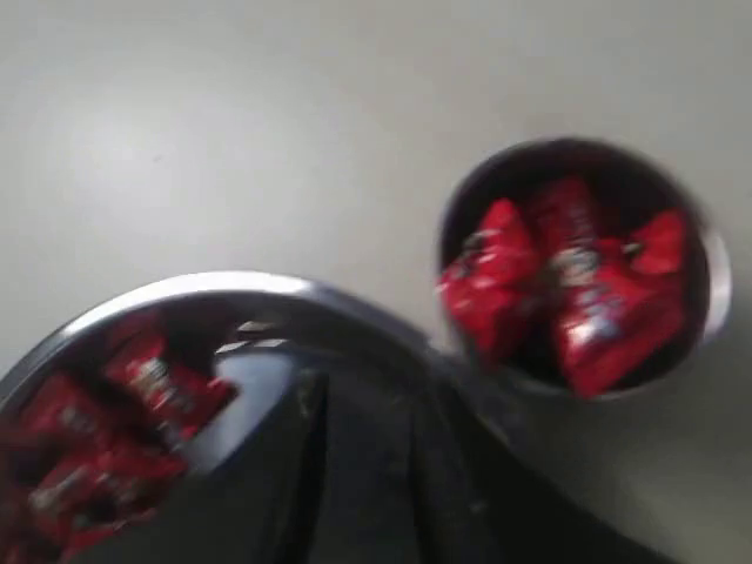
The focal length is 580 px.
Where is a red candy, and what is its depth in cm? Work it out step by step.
Location: (181, 398)
Edge pixels: (128, 344), (210, 420)
Apparent span = √((210 − 128)² + (420 − 344)²) = 112 px
Real span ≈ 4.3 cm
Distance from the camera = focal length × real span ÷ apparent span = 580 × 4.3 ÷ 112 = 22.3 cm
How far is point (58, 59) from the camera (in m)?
0.300
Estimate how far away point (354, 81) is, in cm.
25.5
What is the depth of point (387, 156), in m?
0.242
